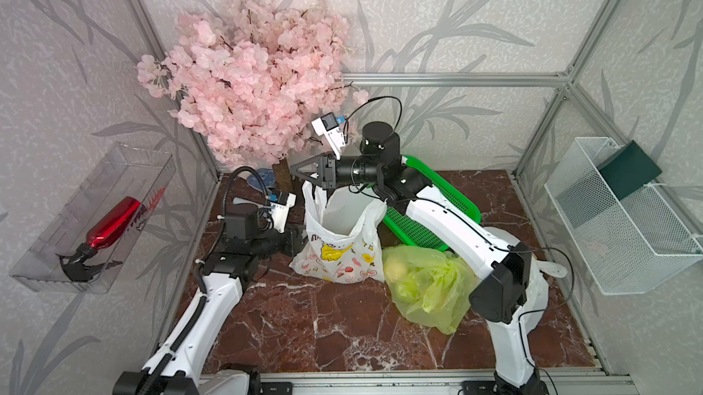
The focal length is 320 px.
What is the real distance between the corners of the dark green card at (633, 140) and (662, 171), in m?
0.095
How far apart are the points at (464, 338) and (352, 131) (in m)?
0.630
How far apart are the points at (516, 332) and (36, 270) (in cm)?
86.7
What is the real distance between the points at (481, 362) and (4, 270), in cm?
99.0
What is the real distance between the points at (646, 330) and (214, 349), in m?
1.050
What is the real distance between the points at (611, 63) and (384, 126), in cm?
70.2
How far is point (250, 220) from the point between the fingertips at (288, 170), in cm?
12.7
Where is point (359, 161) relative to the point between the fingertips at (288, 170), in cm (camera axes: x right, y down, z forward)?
14.8, -1.6, -2.6
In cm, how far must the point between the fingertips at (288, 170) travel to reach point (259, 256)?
18.9
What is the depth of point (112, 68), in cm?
75.8
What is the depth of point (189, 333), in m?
0.457
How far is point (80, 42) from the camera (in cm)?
66.8
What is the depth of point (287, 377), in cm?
79.3
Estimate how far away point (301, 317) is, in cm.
87.8
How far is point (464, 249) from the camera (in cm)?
54.0
